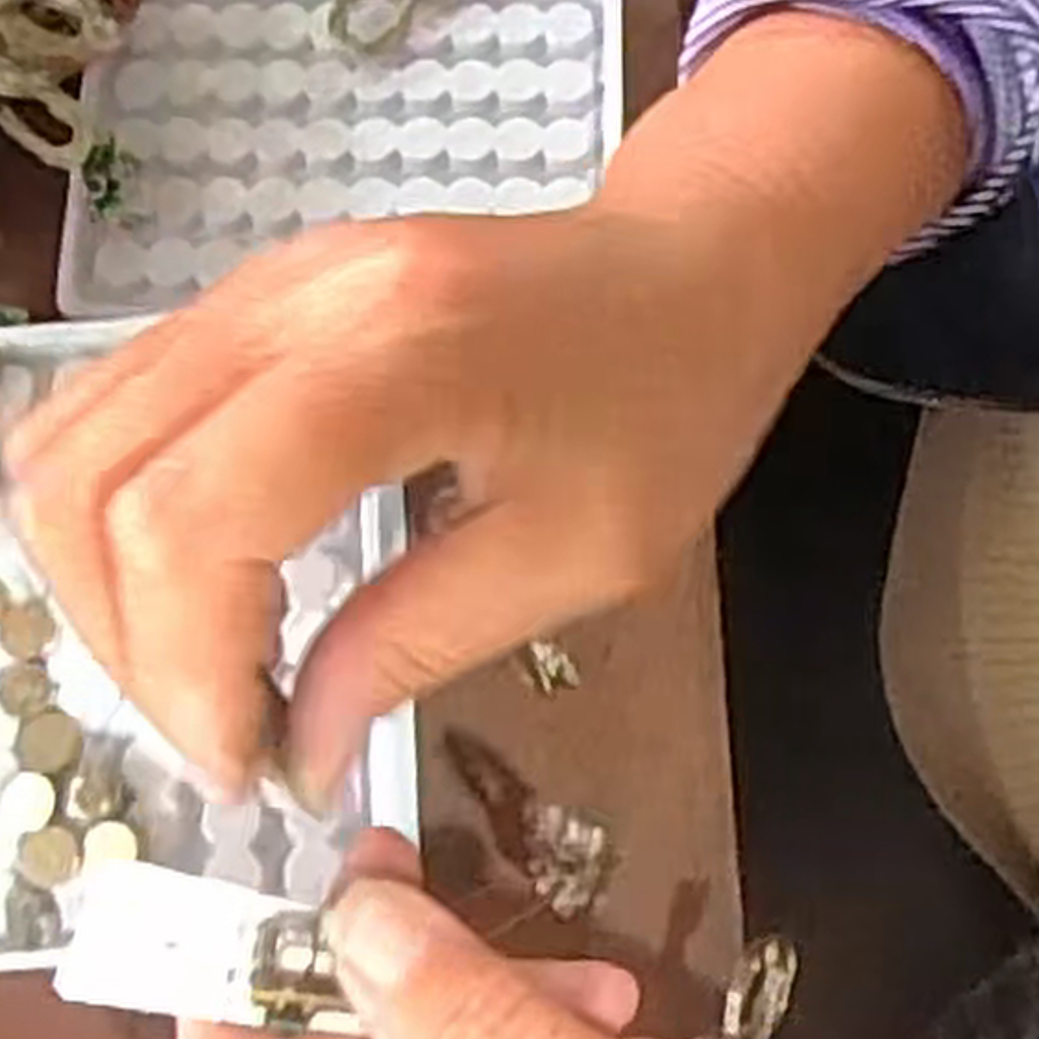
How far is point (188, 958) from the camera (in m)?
0.215
